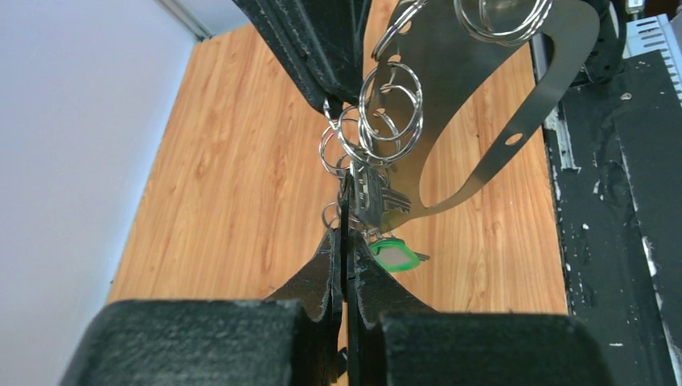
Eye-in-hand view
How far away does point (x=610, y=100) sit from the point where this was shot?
roughly 14.5 inches
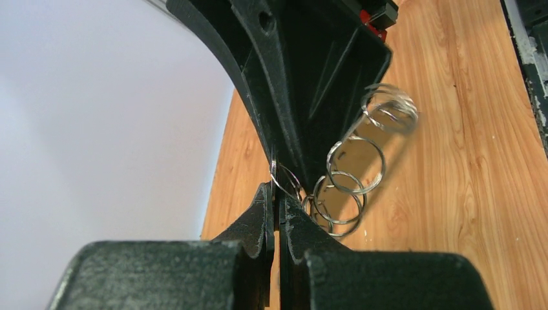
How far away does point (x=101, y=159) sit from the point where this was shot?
roughly 25.6 inches
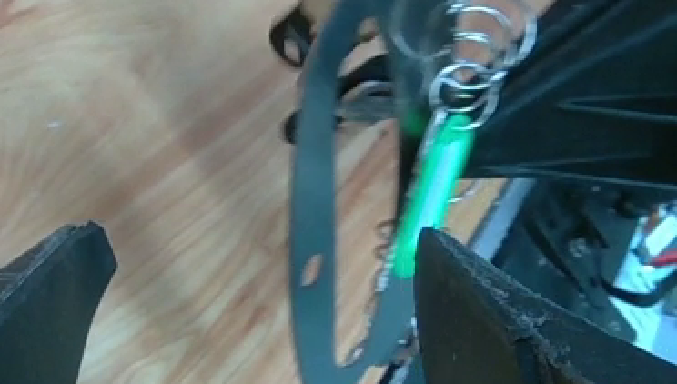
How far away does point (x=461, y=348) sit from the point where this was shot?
roughly 4.6 inches
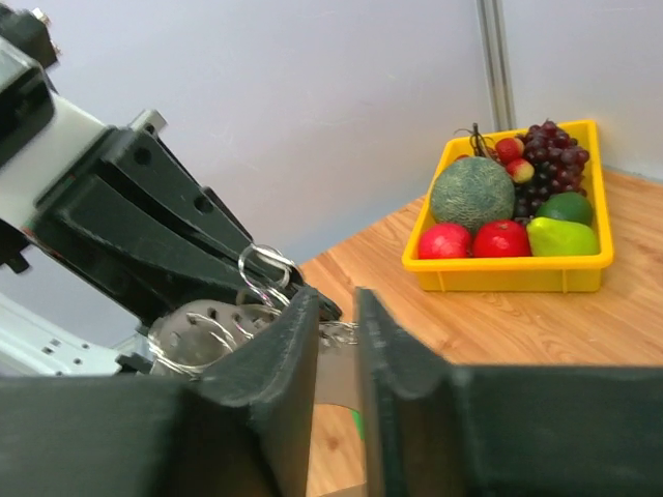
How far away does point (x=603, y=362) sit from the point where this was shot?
roughly 17.7 inches
